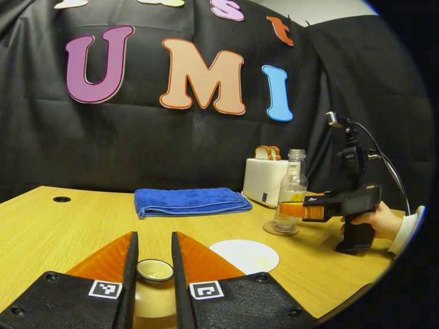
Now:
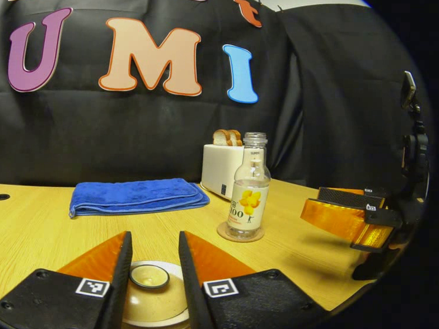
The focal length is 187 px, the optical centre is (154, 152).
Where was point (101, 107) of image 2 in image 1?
[159, 122]
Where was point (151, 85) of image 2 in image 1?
[203, 105]
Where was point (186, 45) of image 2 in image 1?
[232, 67]
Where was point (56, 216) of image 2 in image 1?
[124, 217]
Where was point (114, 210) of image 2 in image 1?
[177, 212]
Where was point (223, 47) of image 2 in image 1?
[263, 68]
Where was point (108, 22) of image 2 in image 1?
[164, 42]
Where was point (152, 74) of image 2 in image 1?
[204, 94]
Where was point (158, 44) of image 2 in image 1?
[208, 66]
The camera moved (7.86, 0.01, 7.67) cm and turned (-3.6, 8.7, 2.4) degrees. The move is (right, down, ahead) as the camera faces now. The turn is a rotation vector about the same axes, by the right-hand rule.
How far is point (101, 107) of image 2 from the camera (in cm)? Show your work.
In image 1: (159, 122)
Lens distortion: too large to triangulate
Estimated depth ~ 53.1 cm
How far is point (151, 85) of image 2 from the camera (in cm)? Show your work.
In image 1: (203, 105)
Lens distortion: too large to triangulate
Estimated depth ~ 55.5 cm
